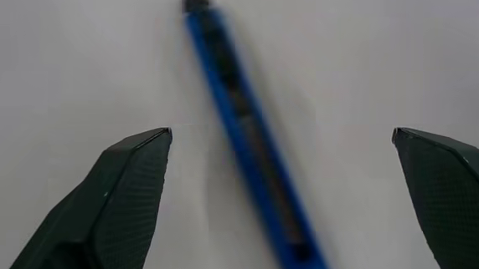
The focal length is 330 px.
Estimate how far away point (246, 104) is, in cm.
13.6
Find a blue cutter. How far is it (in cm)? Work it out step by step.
Position in the image: (249, 136)
Opposite edges: (234, 156), (273, 139)
Apparent size = sqrt((273 - 234)**2 + (156 - 139)**2) = 43 px
Actual size ~ 1.6 cm
Depth = focal length * actual size / apparent size = 330 * 1.6 / 43 = 12.3 cm
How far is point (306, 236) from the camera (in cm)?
11.7
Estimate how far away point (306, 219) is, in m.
0.120
